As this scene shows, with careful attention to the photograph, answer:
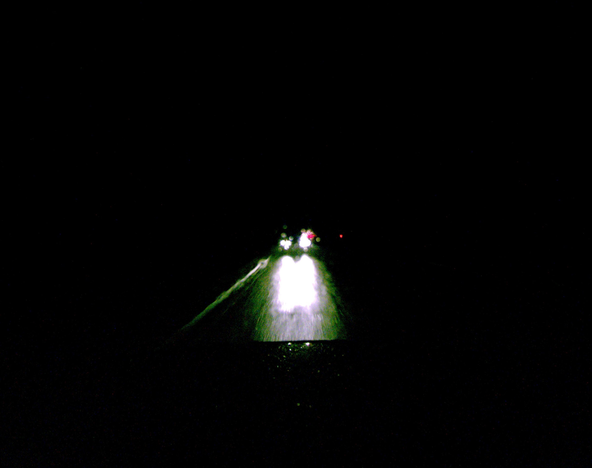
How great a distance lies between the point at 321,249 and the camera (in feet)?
67.8

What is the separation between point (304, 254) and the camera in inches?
683

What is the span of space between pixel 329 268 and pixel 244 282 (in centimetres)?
414

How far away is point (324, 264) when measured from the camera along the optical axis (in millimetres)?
10889

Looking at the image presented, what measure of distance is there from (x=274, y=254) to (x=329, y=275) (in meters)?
8.35

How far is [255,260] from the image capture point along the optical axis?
12594 millimetres

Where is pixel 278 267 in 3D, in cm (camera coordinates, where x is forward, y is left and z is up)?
(1043, 91, -159)

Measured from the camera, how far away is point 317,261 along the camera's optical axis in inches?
475

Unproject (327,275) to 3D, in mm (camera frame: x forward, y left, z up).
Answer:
(8108, -1190, -1529)

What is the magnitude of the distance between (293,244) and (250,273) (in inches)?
350

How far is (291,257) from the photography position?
15068mm

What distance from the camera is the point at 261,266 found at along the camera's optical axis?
1047 centimetres

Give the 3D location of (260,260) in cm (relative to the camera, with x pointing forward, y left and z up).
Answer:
(1261, 224, -146)

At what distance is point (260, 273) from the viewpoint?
8992 millimetres

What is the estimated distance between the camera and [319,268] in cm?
962
